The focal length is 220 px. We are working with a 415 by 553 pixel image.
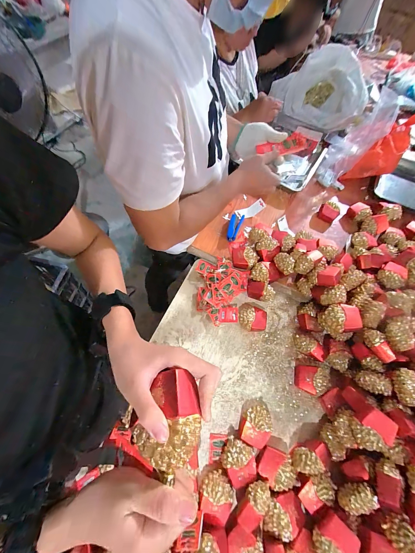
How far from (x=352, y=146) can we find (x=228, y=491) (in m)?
1.197

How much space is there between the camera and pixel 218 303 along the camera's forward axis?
67.8 cm

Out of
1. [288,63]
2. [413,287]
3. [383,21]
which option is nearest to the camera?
[413,287]

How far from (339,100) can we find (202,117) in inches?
42.78

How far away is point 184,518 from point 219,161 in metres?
0.557

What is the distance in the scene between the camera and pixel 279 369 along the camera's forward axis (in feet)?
2.024

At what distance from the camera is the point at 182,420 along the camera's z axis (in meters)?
0.198

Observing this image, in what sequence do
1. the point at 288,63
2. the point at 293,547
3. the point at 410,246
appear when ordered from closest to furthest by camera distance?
the point at 293,547 < the point at 410,246 < the point at 288,63

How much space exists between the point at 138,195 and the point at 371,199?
3.097 feet

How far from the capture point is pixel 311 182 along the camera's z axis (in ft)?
3.163

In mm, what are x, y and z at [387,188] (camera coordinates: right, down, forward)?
(824, -406, 1017)

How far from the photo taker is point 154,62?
0.822ft

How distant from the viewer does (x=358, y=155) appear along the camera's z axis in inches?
35.63

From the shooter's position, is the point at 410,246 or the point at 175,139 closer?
the point at 175,139

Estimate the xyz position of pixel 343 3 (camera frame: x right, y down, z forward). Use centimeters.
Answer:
(96.1, -192.8, 156.8)

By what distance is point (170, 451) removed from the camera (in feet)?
0.653

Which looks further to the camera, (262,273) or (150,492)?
(262,273)

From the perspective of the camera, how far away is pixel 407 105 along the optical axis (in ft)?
4.092

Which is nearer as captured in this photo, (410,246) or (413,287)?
(413,287)

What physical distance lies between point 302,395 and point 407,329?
0.300 metres

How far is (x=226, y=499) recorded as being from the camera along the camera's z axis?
18.34 inches

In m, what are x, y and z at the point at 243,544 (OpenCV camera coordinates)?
(0.071, 0.532, 0.439)

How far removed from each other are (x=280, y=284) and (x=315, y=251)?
0.464 feet
